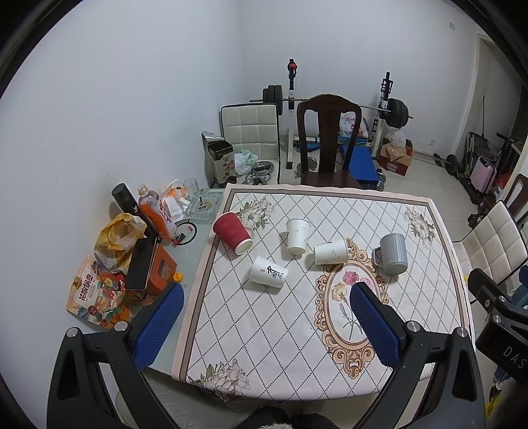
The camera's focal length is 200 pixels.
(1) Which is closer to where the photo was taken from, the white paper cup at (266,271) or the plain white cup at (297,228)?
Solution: The white paper cup is closer.
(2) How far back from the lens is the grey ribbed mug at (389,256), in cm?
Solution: Somewhere near 47.9 centimeters.
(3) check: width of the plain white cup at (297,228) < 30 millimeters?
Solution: no
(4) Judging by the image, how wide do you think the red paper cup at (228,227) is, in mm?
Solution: Somewhere near 73 millimeters.
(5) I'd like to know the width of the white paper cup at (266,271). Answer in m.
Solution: Close to 0.086 meters.
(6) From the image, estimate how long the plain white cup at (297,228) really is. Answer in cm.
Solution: Estimated 10.3 centimeters.
